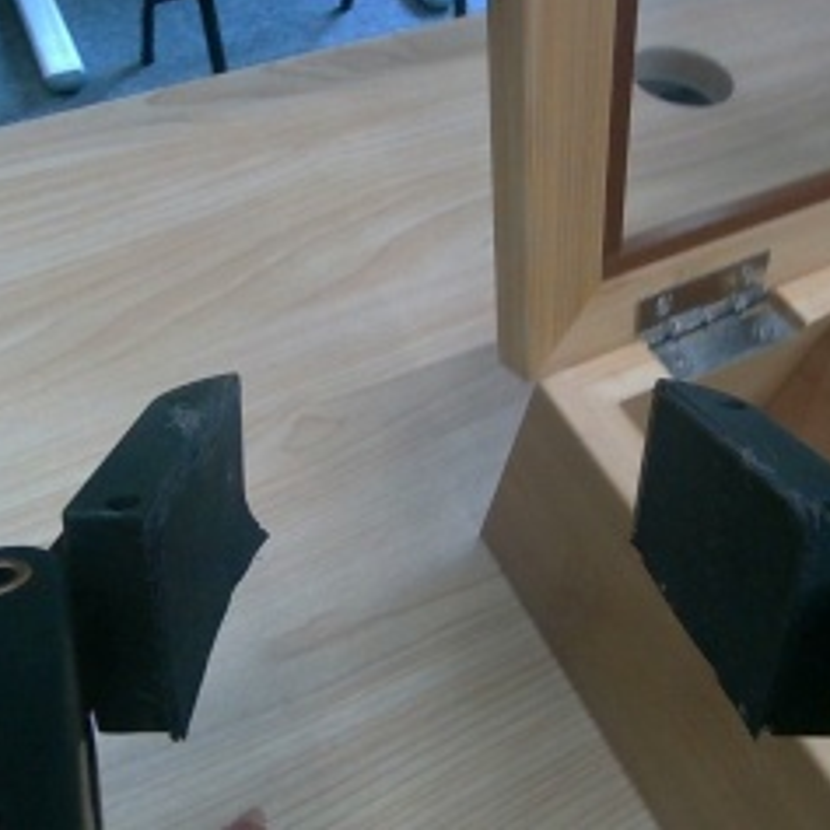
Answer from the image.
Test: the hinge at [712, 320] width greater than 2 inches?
No.

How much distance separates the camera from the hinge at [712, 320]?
17.2 centimetres.

